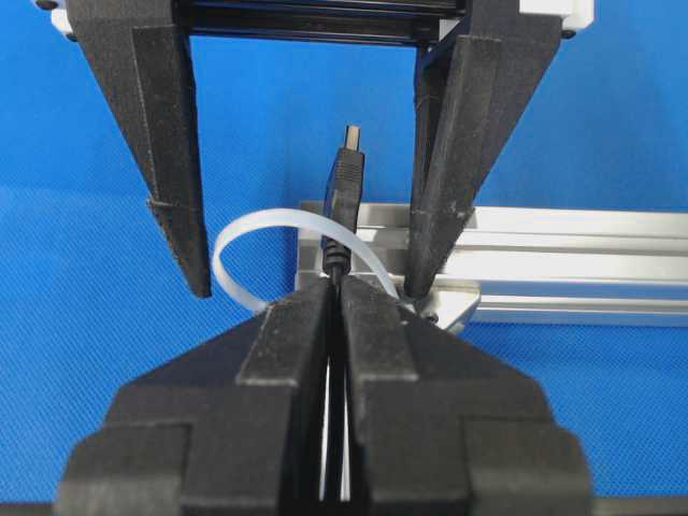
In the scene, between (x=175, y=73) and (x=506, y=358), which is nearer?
(x=175, y=73)

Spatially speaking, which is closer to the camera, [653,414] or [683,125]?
[653,414]

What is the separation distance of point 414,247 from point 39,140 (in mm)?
172

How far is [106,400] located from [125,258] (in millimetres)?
52

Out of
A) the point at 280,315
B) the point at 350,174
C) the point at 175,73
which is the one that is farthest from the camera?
the point at 350,174

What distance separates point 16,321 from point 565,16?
7.27 inches

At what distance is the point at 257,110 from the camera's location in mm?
284

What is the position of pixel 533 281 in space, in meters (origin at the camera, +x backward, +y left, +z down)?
(-0.212, -0.059, 0.004)

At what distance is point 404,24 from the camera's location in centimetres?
16.2

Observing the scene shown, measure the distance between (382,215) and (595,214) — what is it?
68 mm

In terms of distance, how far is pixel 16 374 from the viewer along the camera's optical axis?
21.5 cm

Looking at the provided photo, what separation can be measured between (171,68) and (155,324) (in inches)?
4.29

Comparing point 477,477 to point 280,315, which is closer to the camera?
point 477,477

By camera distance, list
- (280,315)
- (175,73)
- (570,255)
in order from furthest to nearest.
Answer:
(570,255) > (175,73) > (280,315)

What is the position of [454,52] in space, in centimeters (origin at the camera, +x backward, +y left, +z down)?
(-14.5, -2.4, -4.5)

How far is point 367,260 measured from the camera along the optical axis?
16.4cm

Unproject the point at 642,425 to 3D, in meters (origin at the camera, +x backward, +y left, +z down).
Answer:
(-0.216, -0.094, 0.049)

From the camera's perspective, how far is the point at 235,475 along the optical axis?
72 mm

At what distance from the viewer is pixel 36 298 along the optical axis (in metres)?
0.230

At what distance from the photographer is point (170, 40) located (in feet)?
0.446

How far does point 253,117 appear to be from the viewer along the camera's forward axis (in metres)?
0.281

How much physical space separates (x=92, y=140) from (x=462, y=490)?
0.238m

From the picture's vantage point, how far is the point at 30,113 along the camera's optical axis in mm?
276
